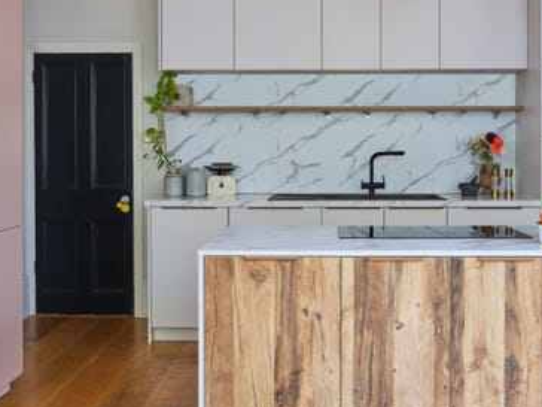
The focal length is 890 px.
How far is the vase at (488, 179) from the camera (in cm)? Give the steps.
Edges: (489, 161), (488, 197)
True size: about 24.2 cm
Apparent size = sqrt((489 - 488)^2 + (197 - 161)^2) = 36 px
Distance = focal length * true size / apparent size = 890 * 24.2 / 36 = 598.3 cm
